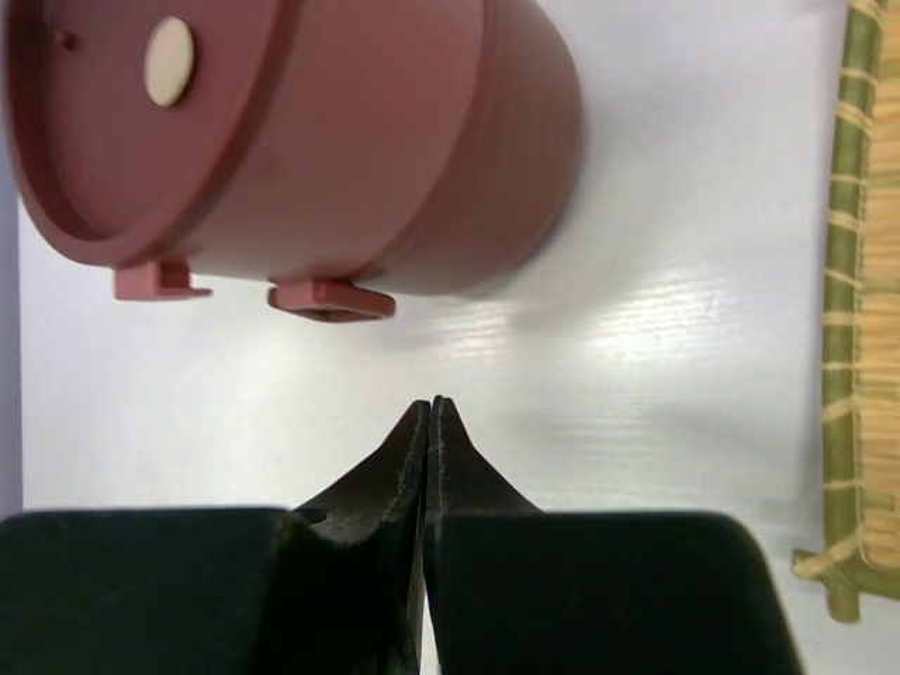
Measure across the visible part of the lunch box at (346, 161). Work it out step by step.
Physical size ≈ 19.4 cm
Edge pixels: (13, 161), (581, 161)
Apparent size = 581 − 13 = 568 px
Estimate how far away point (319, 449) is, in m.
0.333
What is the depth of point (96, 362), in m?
0.503
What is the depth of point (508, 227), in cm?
20.1
